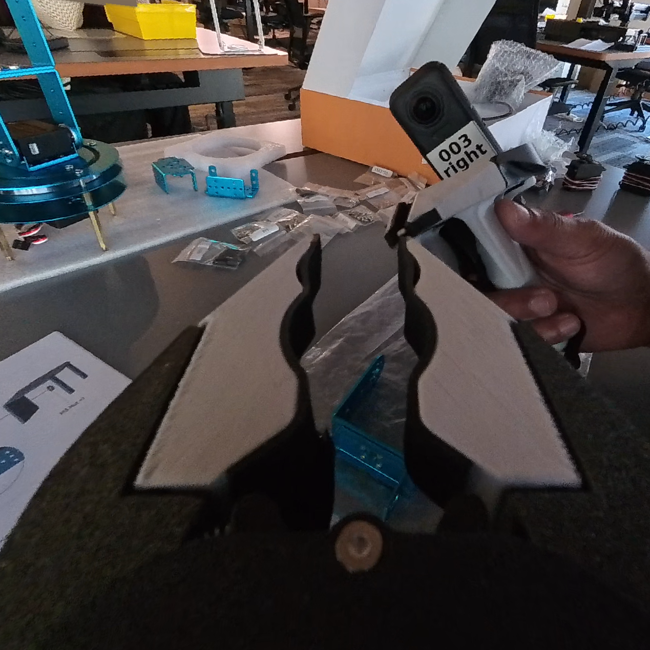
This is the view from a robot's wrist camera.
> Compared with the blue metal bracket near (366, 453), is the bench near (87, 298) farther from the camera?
Yes.
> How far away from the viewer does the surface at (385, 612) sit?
5 cm.
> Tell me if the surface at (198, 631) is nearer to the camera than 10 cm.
Yes.
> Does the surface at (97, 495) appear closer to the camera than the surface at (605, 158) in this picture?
Yes.
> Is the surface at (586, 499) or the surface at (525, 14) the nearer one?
The surface at (586, 499).
